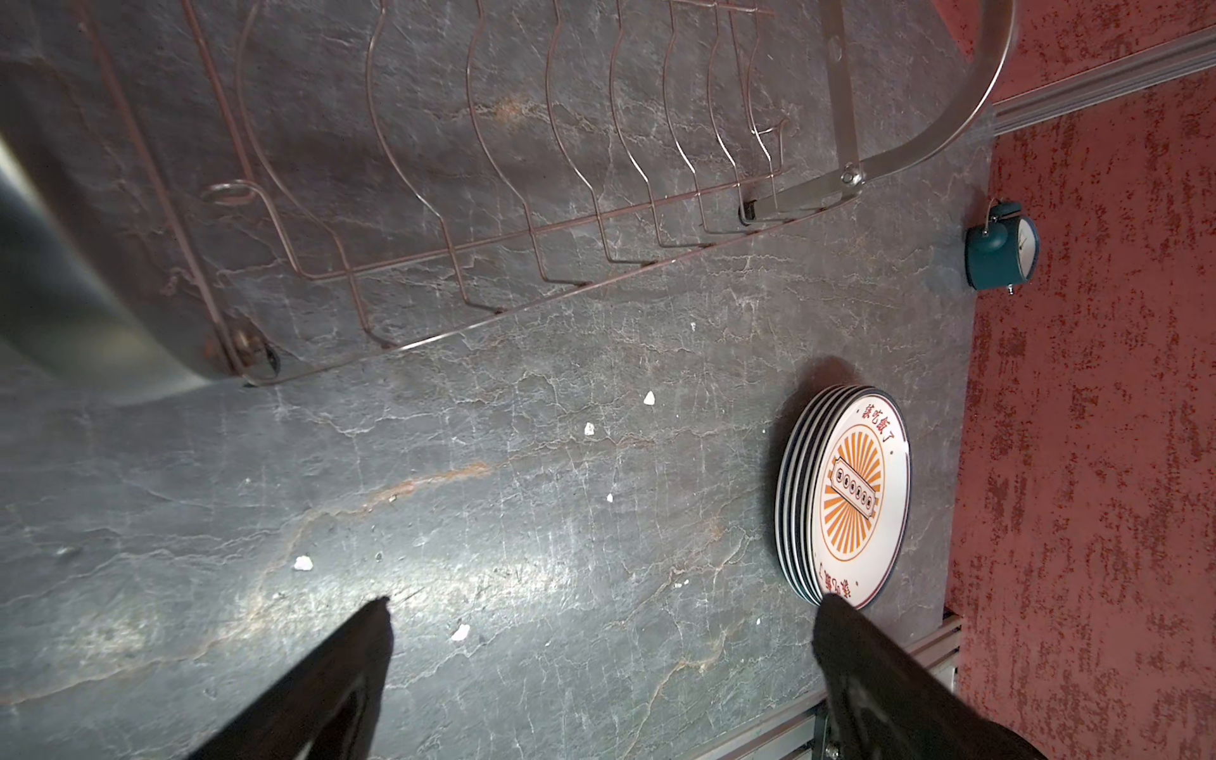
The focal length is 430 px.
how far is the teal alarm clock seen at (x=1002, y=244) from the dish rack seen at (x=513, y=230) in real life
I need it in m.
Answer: Estimated: 0.651 m.
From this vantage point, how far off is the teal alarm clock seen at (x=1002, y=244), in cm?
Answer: Around 54.5 cm.
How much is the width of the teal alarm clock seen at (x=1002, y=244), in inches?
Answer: Around 4.0 in, I'd say.
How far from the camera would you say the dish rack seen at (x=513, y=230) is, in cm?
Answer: Somewhere near 21.9 cm.
